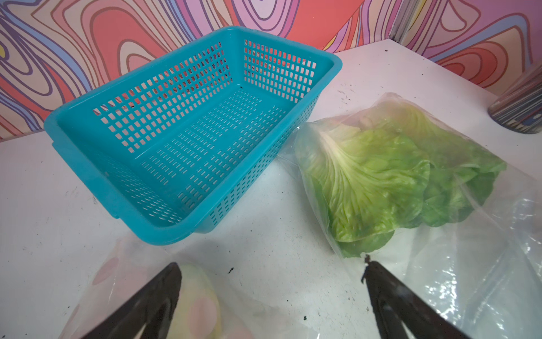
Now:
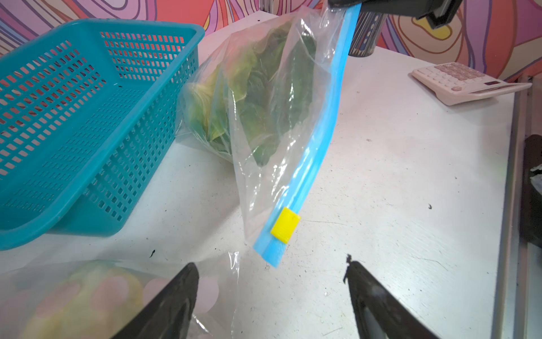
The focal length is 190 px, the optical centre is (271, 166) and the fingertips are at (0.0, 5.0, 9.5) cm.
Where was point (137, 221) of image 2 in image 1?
[225, 229]
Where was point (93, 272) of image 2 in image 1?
[191, 280]
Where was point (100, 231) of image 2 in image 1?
[202, 230]
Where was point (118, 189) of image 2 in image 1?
[225, 201]
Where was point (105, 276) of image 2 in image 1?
[200, 290]
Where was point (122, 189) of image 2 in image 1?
[228, 201]
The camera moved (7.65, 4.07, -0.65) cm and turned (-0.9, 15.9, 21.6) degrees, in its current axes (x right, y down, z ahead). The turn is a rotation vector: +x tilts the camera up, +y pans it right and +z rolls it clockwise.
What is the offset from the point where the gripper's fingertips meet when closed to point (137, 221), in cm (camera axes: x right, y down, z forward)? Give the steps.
In image 1: (225, 229)
Lens distortion: small
Corrected for the turn = (225, 229) rotated by (0.9, -15.9, -21.6) degrees = (195, 255)
Parallax in x = 195 - 137 = 58 px
Pixels from centre = 195 - 271 = -76 px
Depth = (focal length * move right - pixels from centre * move ahead) / parallax = (190 * 7.65 - (-76) * (-0.65)) / 58 = (1453.5 - 49.4) / 58 = 1404.1 / 58 = 24.2 cm
Right of the camera: about -17.3 cm
Down from the camera: about 6.6 cm
Offset = (right, down, depth) - fingertips = (-17.3, 6.6, 24.2) - (0.0, 5.0, 9.5) = (-17.3, 1.6, 14.7) cm
Would closing now pinch that exact spot? no
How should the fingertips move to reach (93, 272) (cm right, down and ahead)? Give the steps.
In image 1: (191, 280)
Lens distortion: small
Corrected for the turn = (191, 280) rotated by (0.9, -15.9, -21.6) degrees = (179, 326)
Parallax in x = 179 - 93 = 86 px
Pixels from centre = 179 - 271 = -92 px
Depth = (focal length * move right - pixels from centre * move ahead) / parallax = (190 * 7.65 - (-92) * (-0.65)) / 86 = (1453.5 - 59.8) / 86 = 1393.7 / 86 = 16.2 cm
Right of the camera: about -15.4 cm
Down from the camera: about 8.5 cm
Offset = (right, down, depth) - fingertips = (-15.4, 8.5, 16.2) - (0.0, 5.0, 9.5) = (-15.4, 3.5, 6.7) cm
Would closing now pinch that exact spot? no
